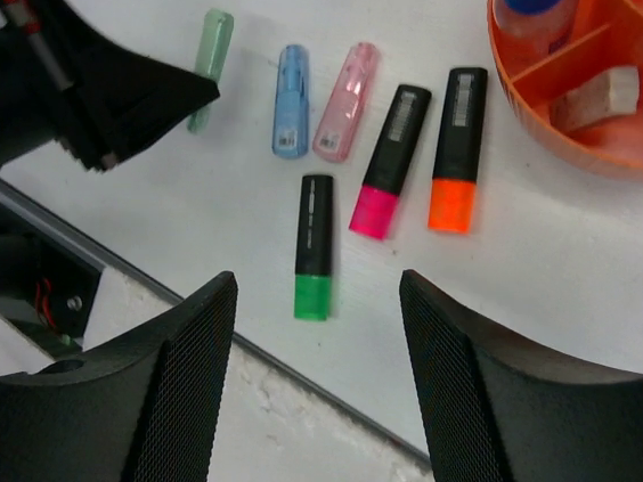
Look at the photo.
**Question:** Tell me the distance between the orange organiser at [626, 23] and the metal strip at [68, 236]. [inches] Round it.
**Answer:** 19 in.

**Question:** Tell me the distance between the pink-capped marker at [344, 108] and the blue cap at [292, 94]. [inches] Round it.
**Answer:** 2 in.

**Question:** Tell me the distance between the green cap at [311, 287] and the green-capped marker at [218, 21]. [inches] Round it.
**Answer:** 8 in.

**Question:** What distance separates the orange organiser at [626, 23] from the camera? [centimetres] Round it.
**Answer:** 16 cm.

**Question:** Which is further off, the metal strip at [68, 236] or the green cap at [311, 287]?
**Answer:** The metal strip.

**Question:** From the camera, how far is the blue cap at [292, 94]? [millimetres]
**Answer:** 333 mm.

